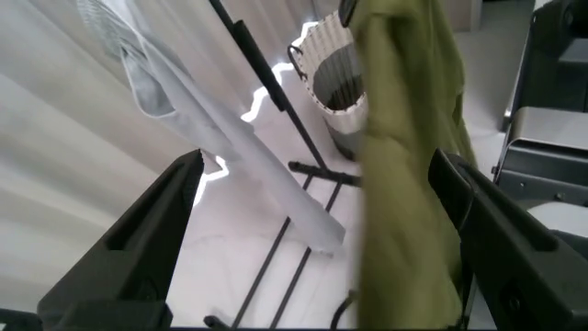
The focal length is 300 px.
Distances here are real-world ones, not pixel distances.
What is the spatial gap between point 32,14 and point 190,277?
1.054 metres

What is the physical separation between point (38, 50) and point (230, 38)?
78.1cm

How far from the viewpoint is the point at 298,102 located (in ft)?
5.150

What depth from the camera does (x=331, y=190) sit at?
1.223 meters

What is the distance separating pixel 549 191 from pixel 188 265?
1293 mm

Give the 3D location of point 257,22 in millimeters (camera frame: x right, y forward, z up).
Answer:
(-186, 1560, 750)

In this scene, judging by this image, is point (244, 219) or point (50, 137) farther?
point (244, 219)

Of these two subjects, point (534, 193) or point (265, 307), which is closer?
point (534, 193)

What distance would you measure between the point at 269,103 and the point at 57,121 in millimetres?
980

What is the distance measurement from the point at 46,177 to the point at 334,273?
102.1cm

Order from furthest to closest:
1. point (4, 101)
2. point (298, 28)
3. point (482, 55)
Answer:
point (298, 28) > point (482, 55) > point (4, 101)

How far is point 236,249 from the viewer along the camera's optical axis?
49.56 inches

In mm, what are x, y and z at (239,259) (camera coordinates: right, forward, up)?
(-221, 1227, -388)

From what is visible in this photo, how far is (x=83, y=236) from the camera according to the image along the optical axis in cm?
111.0

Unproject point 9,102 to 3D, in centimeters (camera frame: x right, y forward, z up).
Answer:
(-82.3, 85.2, 18.2)

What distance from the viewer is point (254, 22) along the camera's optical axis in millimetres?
1543

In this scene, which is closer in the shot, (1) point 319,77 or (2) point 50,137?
(2) point 50,137

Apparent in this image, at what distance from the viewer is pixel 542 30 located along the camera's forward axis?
41.7 centimetres

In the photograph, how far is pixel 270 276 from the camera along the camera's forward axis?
1135 mm

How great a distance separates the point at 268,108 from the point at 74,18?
92.5cm

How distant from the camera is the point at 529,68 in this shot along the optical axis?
40.4 centimetres

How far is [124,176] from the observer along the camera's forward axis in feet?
3.885

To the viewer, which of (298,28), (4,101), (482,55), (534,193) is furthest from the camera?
(298,28)
